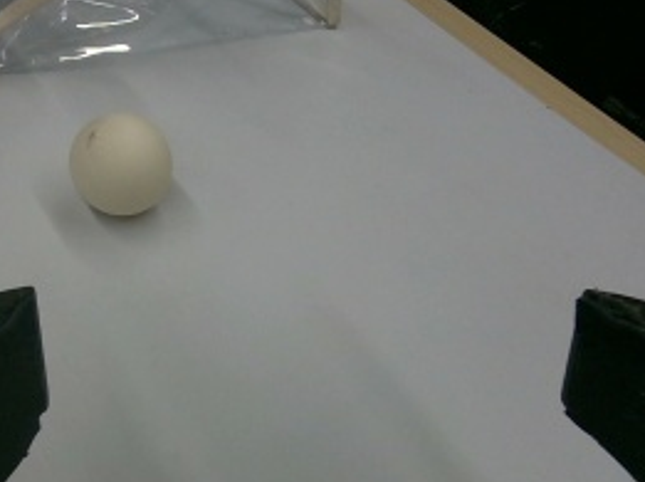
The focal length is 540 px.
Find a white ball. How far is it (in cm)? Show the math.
Location: (119, 152)
Opposite edges: (116, 114), (124, 215)
Span in pixels = √((124 - 116)² + (215 - 114)²) = 101 px
Actual span ≈ 3.8 cm
Distance from the camera = focal length × actual span / span in pixels = 540 × 3.8 / 101 = 20.3 cm
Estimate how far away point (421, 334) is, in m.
0.217
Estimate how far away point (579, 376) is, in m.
0.084
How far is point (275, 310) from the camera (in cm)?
20.9
